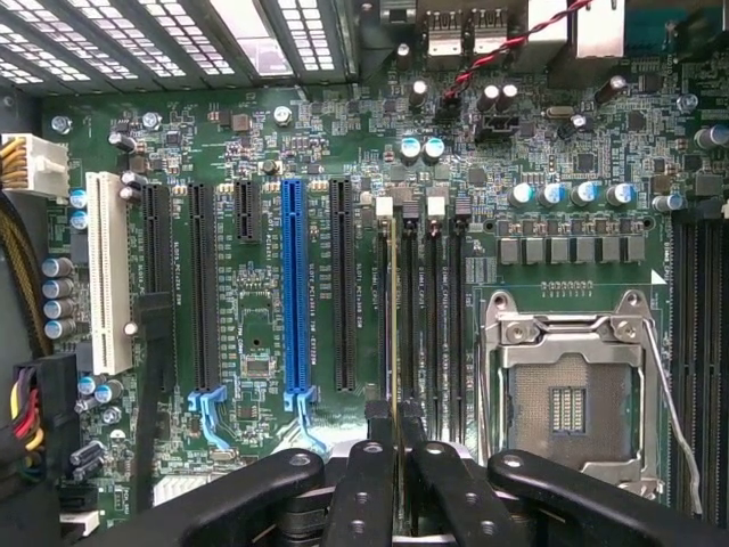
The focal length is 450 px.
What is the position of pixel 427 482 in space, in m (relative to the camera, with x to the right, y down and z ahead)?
(0.013, 0.042, 0.093)

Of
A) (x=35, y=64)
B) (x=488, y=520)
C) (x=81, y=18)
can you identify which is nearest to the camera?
(x=488, y=520)

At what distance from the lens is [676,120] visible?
18.8 cm

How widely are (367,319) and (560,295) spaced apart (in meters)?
0.084

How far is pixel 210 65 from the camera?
17.6cm

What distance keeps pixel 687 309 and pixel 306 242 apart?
164 mm

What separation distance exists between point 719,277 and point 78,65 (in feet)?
0.898

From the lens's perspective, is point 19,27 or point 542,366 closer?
point 19,27

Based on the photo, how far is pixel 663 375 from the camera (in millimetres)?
179

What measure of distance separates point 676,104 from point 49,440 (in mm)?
299

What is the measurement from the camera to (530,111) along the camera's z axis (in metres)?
0.191

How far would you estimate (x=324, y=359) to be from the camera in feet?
0.654

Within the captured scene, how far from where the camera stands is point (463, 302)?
0.192 meters

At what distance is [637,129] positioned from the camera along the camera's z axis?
188 millimetres

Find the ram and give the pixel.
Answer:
(394, 343)

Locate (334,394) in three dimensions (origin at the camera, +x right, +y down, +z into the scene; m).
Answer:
(-0.013, 0.052, 0.200)

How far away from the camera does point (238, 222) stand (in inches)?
7.51

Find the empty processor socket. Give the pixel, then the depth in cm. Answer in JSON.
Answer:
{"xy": [567, 408], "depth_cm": 19.2}
